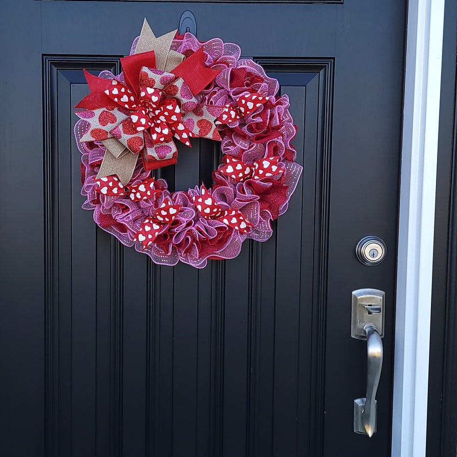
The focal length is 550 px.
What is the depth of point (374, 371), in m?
1.274
